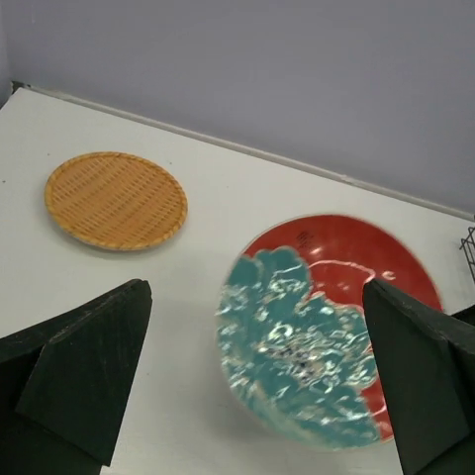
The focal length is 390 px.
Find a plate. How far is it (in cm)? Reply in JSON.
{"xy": [299, 365], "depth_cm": 34.3}
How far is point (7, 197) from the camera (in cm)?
47.0
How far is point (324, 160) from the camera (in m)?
0.794
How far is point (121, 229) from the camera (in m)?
0.489
